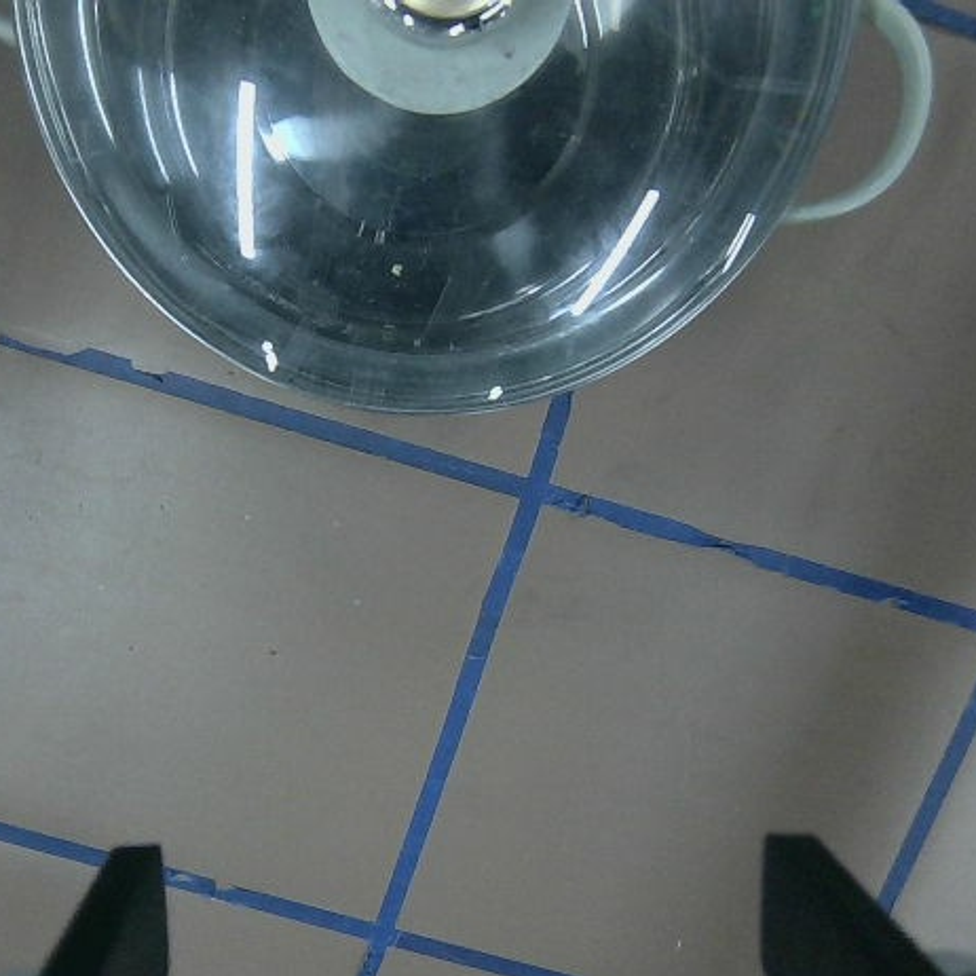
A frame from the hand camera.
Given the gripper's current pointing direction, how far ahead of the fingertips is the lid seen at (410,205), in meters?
0.251 m
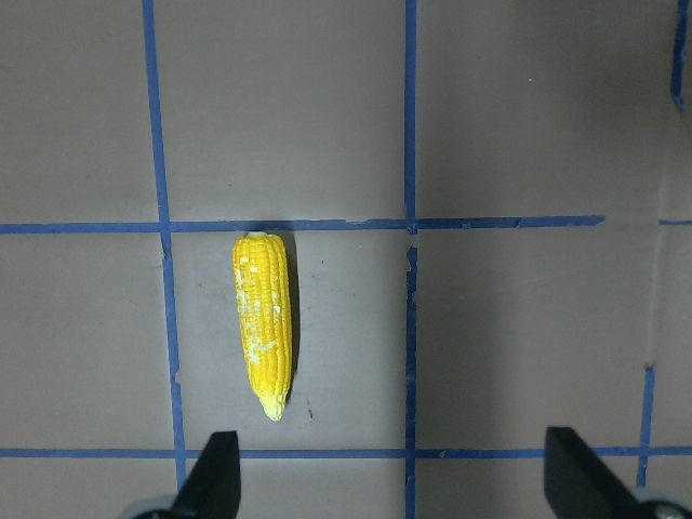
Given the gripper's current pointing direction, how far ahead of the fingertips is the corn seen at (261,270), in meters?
0.282 m
